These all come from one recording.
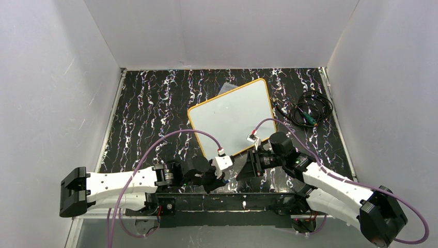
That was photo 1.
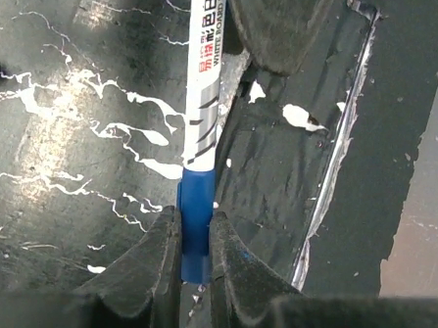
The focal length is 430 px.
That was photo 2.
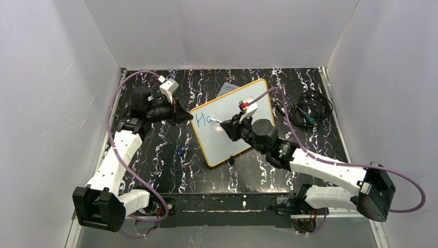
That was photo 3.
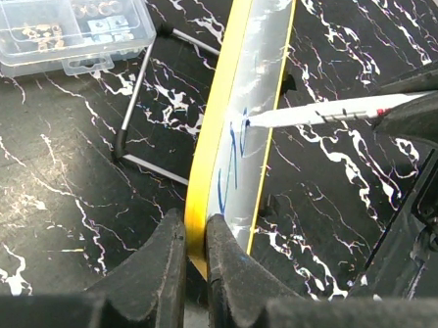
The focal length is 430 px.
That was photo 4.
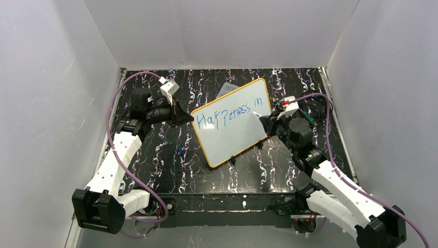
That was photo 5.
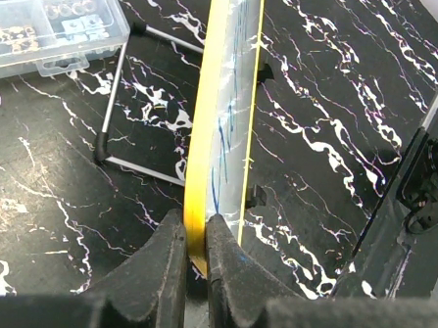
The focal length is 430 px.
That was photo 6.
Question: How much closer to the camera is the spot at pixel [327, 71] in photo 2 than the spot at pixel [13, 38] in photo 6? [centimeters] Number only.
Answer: 4.6

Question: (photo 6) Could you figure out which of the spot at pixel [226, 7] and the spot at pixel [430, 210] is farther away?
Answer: spot at pixel [430, 210]

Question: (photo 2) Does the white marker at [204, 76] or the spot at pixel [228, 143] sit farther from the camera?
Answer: spot at pixel [228, 143]

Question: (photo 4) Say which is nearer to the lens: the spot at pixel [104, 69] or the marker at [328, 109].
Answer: marker at [328, 109]

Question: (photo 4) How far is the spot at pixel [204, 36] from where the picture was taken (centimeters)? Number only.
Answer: 45.5

